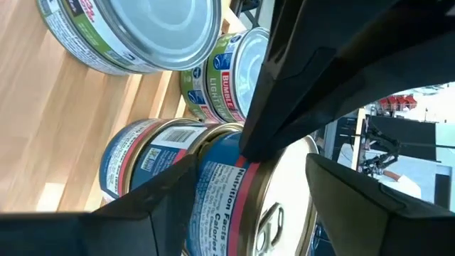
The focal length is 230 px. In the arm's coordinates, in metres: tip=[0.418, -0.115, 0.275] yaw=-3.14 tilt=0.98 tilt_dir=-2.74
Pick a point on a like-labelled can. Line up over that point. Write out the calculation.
Like-labelled can: at (138, 160)
Spot straight below the gripper: (248, 167)
Gap right in the image: about -0.016 m
Gap up in the image: about -0.001 m
Image right, in the arm's axes = (cos(yaw), sin(yaw)) = (cos(-3.14), sin(-3.14)) = (-1.000, -0.002)
Image up, in the arm's axes = (-sin(yaw), cos(yaw)) = (0.002, -1.000)
Move = gap right * image right + gap up * image up = -0.016 * (-1.000, -0.002) + (-0.001) * (0.002, -1.000) = (0.016, 0.001) m
Target = tip + move = (0.418, -0.115) + (0.016, 0.001) = (0.434, -0.114) m
Distance to move = sqrt(0.016^2 + 0.001^2) = 0.016 m
Already lined up (within 0.02 m)? 0.016 < 0.02, so yes
